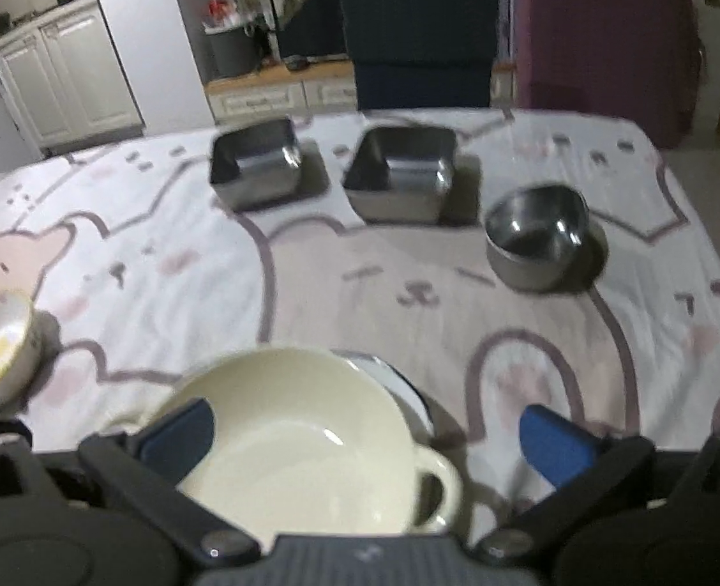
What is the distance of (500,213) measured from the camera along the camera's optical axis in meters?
0.411

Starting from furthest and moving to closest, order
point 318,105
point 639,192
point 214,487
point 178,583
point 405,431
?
1. point 318,105
2. point 639,192
3. point 214,487
4. point 405,431
5. point 178,583

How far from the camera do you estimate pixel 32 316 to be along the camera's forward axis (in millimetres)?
402

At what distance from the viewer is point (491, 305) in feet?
1.278

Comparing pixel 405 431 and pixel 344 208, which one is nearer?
pixel 405 431

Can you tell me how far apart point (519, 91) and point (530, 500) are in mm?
1870

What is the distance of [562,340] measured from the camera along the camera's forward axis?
0.354 metres

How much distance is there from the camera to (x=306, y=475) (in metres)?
0.298

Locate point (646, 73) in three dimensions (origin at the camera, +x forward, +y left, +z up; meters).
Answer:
(1.589, -1.207, 0.936)

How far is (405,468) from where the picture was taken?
25.1cm

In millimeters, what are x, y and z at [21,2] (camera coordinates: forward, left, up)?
(2137, 2301, 1965)

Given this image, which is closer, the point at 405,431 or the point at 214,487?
the point at 405,431

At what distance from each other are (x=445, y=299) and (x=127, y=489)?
354 mm

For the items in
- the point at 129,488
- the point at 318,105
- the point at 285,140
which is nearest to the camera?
the point at 129,488

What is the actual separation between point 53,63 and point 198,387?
2.771m

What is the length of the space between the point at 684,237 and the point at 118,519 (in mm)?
518

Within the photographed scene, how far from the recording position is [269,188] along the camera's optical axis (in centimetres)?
50.4

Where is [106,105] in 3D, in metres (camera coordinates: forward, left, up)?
(2.295, 1.453, 1.073)

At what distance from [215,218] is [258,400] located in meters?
0.275

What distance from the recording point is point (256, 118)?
2.285 meters

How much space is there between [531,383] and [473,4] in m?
1.014

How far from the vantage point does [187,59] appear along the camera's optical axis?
2.039 m

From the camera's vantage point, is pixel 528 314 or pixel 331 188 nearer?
pixel 528 314
